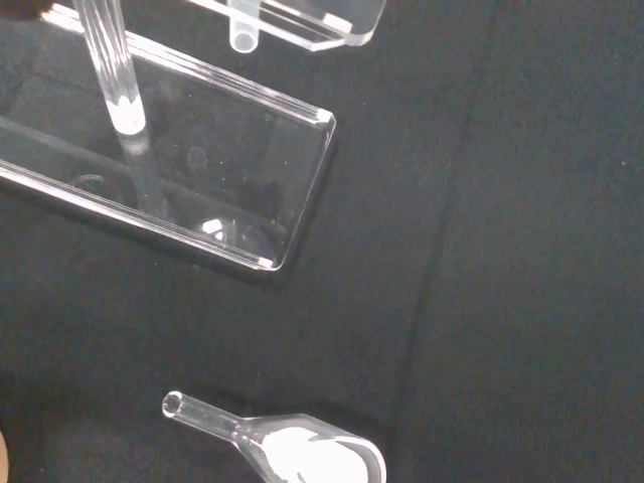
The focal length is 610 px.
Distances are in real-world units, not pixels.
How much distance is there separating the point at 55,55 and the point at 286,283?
0.557ft

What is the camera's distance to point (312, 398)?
29.8 cm

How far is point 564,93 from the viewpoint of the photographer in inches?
14.87

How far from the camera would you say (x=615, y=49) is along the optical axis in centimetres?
39.5

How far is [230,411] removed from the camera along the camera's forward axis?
290mm

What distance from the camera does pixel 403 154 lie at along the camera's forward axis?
0.35 metres

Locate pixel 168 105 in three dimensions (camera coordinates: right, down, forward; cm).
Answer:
(-8.3, -7.3, 32.8)

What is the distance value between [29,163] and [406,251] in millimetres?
195

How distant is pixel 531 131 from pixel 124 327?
9.94 inches

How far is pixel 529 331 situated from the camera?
1.078 ft

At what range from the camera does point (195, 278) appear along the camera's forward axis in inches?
12.01

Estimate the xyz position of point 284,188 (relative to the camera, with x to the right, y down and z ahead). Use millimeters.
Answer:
(-22, -29, 326)

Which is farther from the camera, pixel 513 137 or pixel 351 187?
pixel 513 137

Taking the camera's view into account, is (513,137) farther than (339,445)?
Yes

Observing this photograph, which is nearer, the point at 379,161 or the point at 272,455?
the point at 272,455

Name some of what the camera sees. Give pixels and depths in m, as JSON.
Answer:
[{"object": "scoop", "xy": [302, 458], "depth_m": 0.281}]

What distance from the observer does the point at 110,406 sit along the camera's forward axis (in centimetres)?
28.2

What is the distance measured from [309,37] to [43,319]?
0.685 feet
